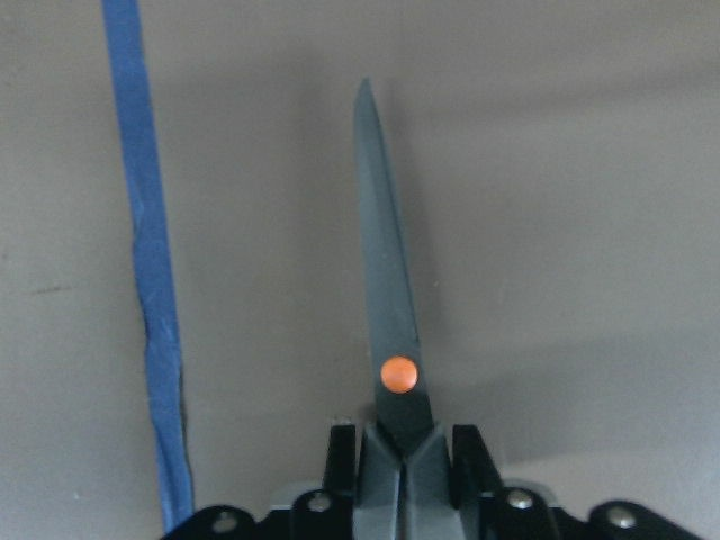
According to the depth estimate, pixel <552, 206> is 16 cm from the camera.
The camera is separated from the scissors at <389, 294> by 15 cm.
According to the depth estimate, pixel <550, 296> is 16 cm from the camera.
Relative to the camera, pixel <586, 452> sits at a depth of 17 cm.
